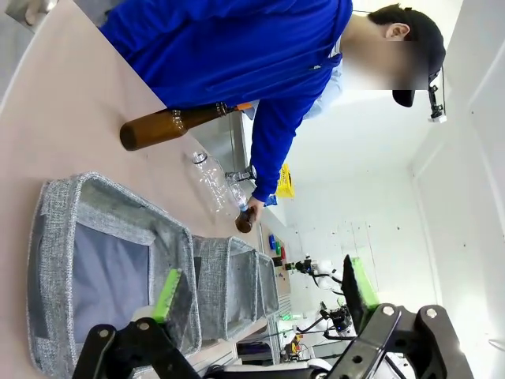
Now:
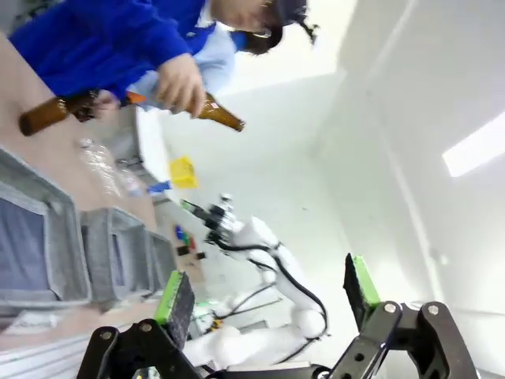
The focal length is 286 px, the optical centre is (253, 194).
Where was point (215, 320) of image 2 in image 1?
[296, 335]
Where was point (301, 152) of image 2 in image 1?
[400, 168]
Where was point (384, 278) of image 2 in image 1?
[468, 310]
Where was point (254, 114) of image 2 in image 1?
[357, 126]
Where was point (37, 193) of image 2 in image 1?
[142, 221]
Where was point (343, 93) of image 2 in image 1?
[447, 110]
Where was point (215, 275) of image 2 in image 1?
[299, 287]
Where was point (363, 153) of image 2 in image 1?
[464, 176]
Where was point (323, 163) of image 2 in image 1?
[421, 181]
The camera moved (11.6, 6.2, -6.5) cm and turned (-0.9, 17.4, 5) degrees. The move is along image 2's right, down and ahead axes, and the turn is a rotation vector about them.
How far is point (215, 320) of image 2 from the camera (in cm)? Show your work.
Same point in image 1: (296, 335)
Lens distortion: too large to triangulate
Estimated depth ≈ 242.7 cm
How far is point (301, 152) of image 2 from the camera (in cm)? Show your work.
Same point in image 1: (400, 168)
Lens distortion: too large to triangulate
Estimated depth ≈ 381.4 cm
